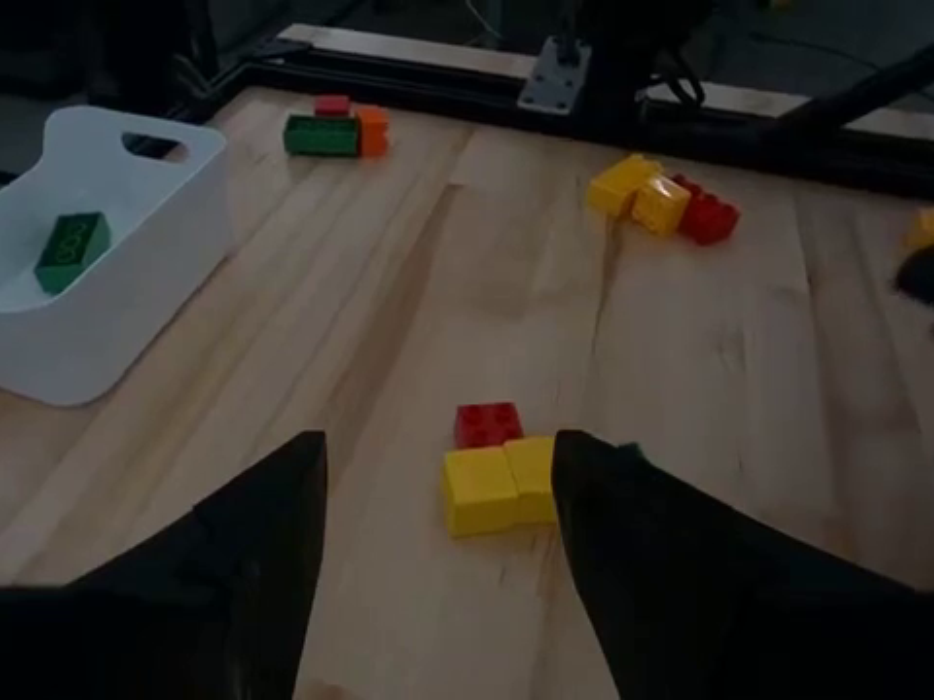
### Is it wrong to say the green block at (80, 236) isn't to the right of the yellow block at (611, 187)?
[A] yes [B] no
B

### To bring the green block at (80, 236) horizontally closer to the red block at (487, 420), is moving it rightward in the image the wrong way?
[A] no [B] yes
A

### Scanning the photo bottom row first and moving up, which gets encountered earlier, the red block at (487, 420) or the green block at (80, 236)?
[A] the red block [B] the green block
A

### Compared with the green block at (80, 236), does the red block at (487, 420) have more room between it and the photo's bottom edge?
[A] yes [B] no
B

